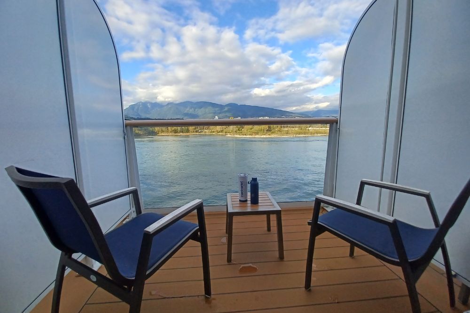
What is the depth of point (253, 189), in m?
1.711
